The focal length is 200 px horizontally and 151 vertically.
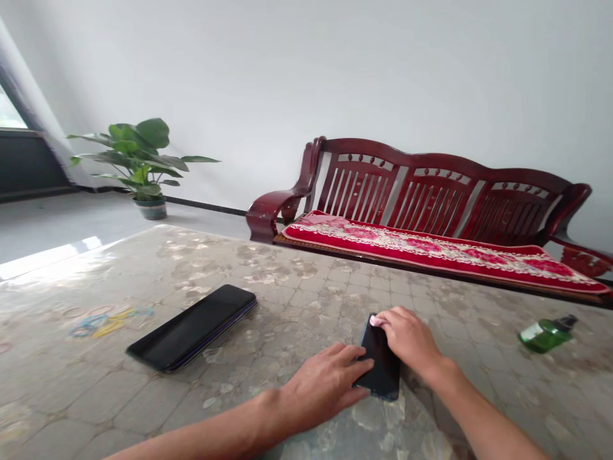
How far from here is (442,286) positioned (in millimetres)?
509

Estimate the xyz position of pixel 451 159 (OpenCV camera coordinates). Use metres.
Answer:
(0.860, -0.564, 1.036)

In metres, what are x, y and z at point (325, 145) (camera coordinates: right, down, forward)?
(0.122, -0.701, 1.242)

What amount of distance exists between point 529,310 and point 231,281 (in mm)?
794

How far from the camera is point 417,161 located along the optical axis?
3.597 feet

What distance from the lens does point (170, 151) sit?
175.3 cm

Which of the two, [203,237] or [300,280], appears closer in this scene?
[300,280]

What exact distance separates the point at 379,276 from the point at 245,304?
1.123 feet

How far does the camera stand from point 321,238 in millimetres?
959

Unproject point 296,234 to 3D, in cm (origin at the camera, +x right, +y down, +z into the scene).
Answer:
(-3.8, 2.5, 98.1)

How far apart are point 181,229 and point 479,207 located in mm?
1564

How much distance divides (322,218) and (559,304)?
1116 millimetres

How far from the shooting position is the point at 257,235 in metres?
0.998

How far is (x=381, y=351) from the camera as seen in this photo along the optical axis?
35.9cm

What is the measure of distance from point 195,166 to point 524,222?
2339 mm

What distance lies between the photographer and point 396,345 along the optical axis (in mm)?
310

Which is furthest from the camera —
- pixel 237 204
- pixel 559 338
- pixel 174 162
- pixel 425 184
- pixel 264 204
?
pixel 237 204

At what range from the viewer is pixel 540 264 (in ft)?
2.985

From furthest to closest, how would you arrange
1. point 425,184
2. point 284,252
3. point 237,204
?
1. point 237,204
2. point 425,184
3. point 284,252

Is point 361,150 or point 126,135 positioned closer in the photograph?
point 361,150

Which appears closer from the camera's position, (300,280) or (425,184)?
(300,280)

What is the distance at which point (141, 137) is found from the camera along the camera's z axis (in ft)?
4.873

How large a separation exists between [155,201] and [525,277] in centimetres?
242.0
